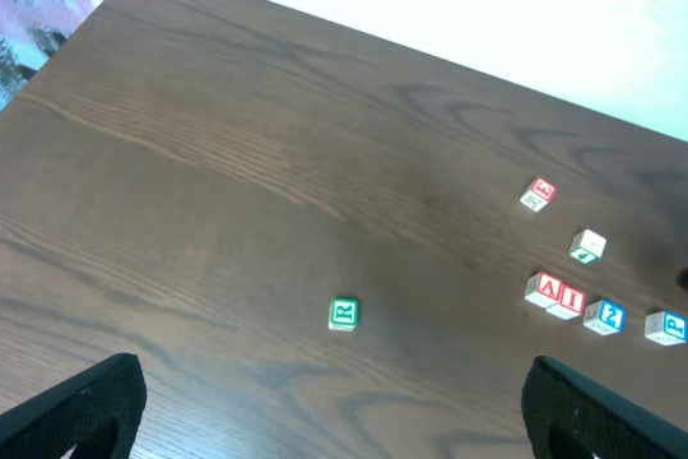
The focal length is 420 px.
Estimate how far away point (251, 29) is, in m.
0.684
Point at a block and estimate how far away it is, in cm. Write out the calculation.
Position in the image: (665, 324)
Edge pixels: (666, 311), (666, 344)
Apparent size = 344 - 311 = 33 px
Physical size ≈ 4.2 cm
Distance = focal length · physical size / apparent size = 420 · 4.2 / 33 = 53.5 cm
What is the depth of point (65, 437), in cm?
6.9
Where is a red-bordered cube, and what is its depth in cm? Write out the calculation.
Position in the image: (570, 307)
Edge pixels: (561, 318), (575, 288)
Apparent size = √((575 - 561)² + (318 - 288)²) = 33 px
Physical size ≈ 4.1 cm
Distance = focal length · physical size / apparent size = 420 · 4.1 / 33 = 52.2 cm
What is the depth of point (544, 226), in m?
0.578
